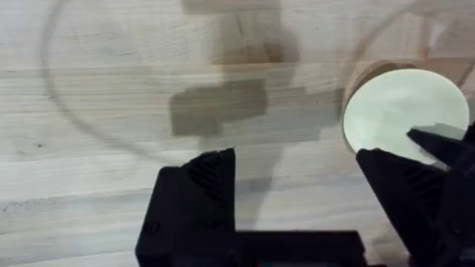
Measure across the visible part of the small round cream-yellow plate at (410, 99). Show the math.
True size ≈ 14.4 cm
Edge pixels: (348, 103), (468, 124)
Size in pixels = √((468 - 348)² + (124 - 103)²) = 122 px
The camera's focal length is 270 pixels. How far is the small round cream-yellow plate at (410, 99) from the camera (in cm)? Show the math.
Depth = focal length × true size / size in pixels = 270 × 14.4 / 122 = 31.9 cm
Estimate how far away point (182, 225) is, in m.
0.132
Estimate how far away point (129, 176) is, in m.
0.303
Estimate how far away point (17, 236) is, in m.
0.312
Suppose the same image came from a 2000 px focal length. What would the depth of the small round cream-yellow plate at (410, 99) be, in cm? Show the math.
Depth = focal length × true size / size in pixels = 2000 × 14.4 / 122 = 236.1 cm
